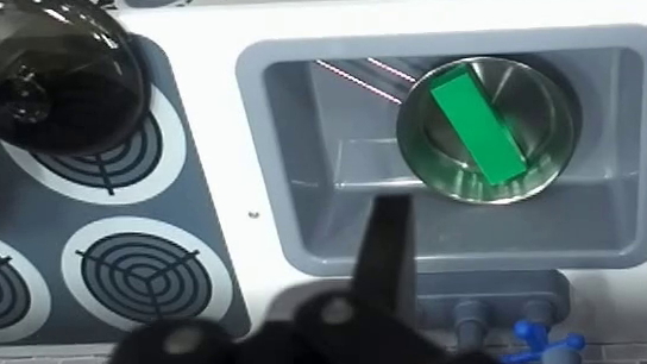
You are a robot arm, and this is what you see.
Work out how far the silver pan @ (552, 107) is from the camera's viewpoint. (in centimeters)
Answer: I'd say 57.8 cm.
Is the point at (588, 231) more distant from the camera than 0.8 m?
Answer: no
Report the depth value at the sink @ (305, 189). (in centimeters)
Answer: 60.3 cm.
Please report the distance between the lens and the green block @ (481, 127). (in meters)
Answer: The camera is 0.585 m from the green block @ (481, 127).
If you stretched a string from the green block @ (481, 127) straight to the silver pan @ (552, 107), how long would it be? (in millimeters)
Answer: My estimate is 51 mm.
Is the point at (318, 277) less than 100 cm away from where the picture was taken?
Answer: yes
